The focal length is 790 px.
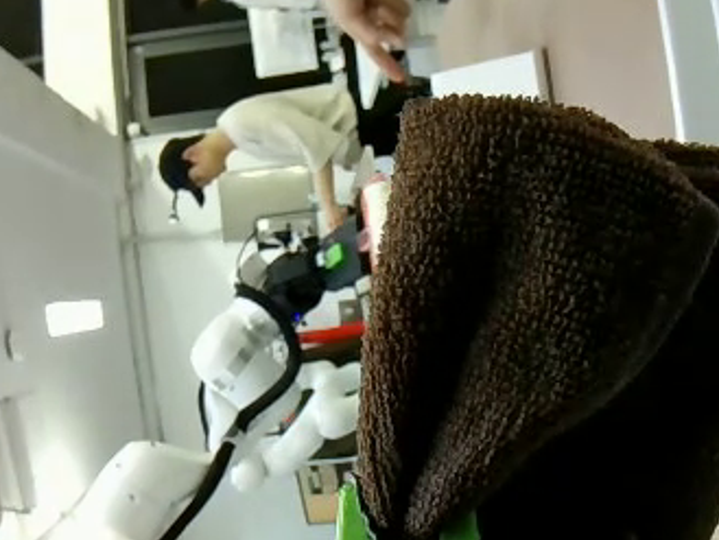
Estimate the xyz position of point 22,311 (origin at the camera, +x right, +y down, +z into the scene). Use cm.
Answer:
(-163.6, 19.4, 363.9)

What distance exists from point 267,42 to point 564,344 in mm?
5210

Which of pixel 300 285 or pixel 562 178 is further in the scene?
pixel 300 285

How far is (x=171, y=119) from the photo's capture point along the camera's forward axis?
214.89 inches

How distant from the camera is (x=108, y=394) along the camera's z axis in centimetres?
471.4

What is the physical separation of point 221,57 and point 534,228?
5.655 m

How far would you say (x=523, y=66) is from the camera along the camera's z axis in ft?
2.258

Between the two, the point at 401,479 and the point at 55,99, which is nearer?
the point at 401,479

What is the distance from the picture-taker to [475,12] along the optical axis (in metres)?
0.902

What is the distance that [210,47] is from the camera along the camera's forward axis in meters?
5.458

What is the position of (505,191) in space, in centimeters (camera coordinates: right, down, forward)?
(2.1, -1.1, 11.2)

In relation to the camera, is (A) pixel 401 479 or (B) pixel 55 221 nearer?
(A) pixel 401 479

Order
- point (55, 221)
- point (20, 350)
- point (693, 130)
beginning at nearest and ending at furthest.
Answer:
point (693, 130) < point (20, 350) < point (55, 221)

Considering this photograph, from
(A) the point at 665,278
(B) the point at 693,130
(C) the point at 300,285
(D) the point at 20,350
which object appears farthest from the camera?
(D) the point at 20,350

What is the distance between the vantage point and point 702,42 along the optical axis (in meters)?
0.382

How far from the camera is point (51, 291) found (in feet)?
13.477

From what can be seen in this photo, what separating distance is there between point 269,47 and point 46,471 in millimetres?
2993

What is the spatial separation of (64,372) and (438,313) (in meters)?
4.329

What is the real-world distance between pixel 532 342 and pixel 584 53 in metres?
0.525

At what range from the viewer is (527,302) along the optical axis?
11.4 cm

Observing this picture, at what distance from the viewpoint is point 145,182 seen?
5.398 metres

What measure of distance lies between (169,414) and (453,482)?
5.476 metres

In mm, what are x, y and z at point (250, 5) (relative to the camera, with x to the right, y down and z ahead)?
(-656, -1582, 4567)
